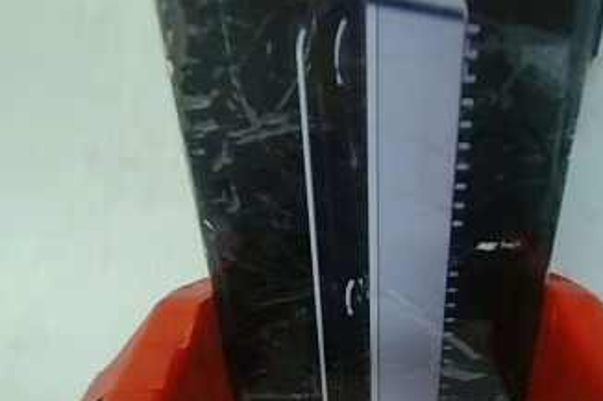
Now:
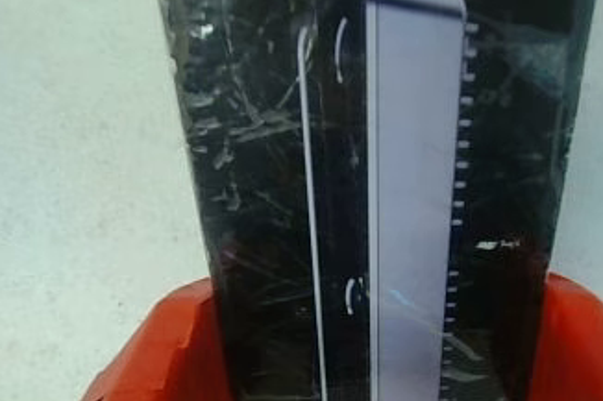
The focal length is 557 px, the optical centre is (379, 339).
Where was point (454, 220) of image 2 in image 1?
moved
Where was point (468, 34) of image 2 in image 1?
moved
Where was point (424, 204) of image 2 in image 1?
moved
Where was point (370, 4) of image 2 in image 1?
moved
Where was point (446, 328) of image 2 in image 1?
moved
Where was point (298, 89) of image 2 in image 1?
moved
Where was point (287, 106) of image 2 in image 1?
moved
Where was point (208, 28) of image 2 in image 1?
moved
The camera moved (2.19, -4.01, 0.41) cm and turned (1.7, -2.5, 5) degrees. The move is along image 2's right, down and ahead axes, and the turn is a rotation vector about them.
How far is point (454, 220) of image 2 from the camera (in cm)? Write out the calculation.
In image 1: it moved, so can't triangulate
Estimated depth ~ 9.3 cm
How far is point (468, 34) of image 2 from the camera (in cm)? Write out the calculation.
In image 1: it moved, so can't triangulate
Estimated depth ~ 8.0 cm
